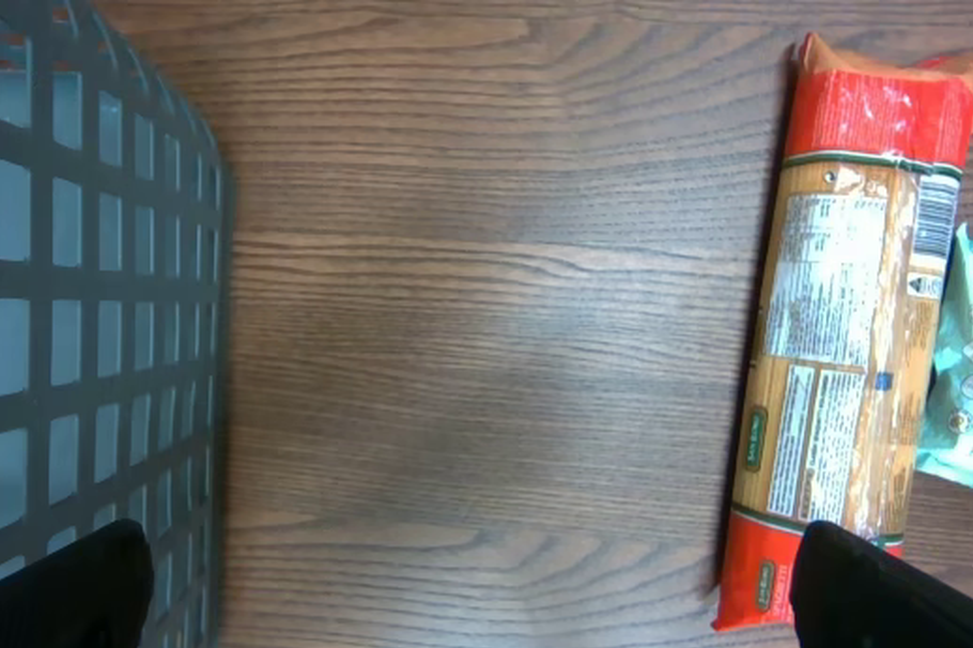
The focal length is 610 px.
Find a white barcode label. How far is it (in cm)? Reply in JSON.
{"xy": [940, 186], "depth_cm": 29.0}
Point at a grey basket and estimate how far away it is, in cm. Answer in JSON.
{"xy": [47, 194], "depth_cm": 19.3}
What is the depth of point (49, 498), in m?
0.198
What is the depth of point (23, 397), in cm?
18.5
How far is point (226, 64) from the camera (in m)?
0.352
